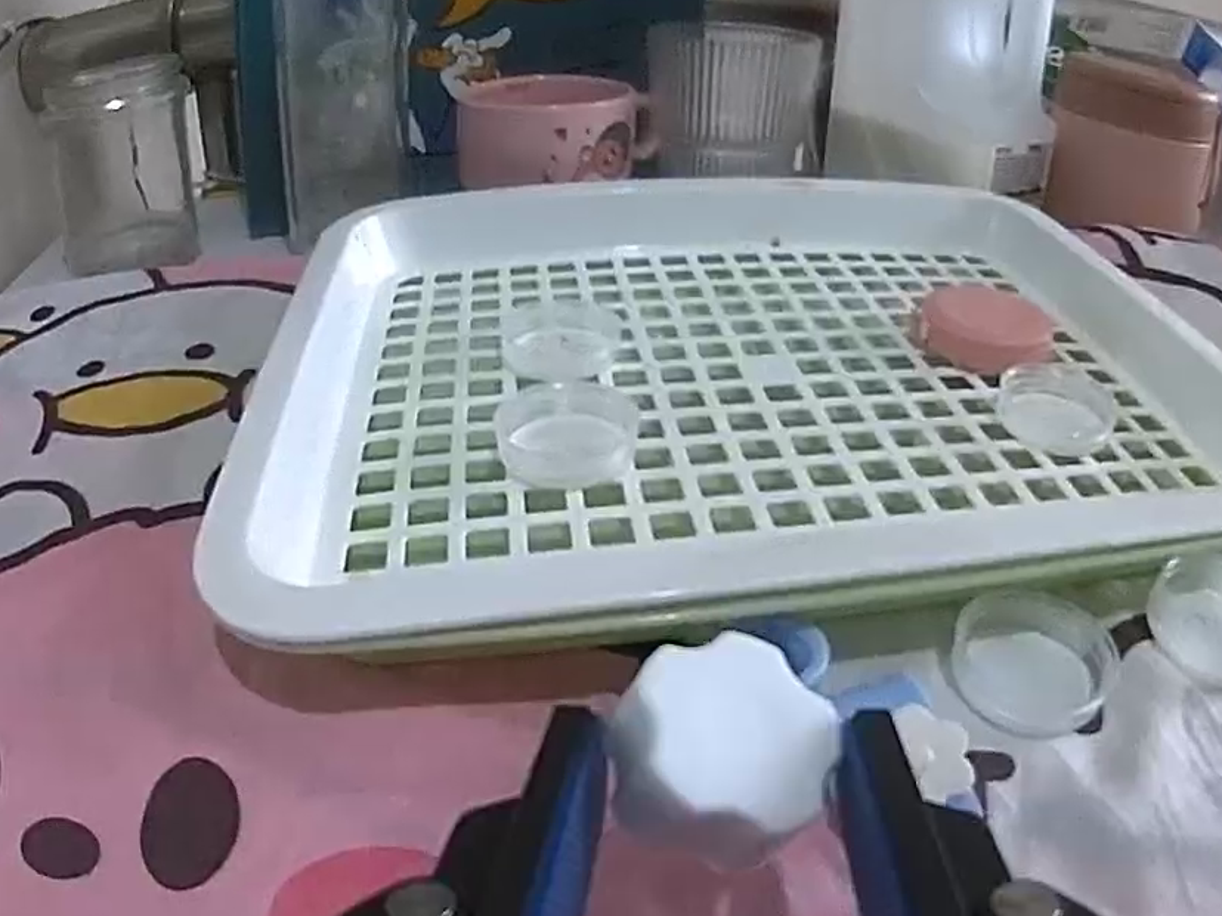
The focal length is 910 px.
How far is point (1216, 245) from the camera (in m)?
0.41
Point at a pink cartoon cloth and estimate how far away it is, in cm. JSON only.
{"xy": [70, 727], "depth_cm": 16.7}
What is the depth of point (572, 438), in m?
0.26
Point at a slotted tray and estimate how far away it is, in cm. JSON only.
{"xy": [291, 446], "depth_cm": 22.2}
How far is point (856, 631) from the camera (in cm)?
21.7
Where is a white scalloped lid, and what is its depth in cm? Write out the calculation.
Position in the image: (723, 752)
Opposite edges: (638, 673), (798, 833)
Apparent span = sqrt((798 - 638)**2 + (833 - 673)**2) = 226 px
Actual span ~ 2.9 cm
Distance from the camera = focal length * actual span / apparent span = 910 * 2.9 / 226 = 11.7 cm
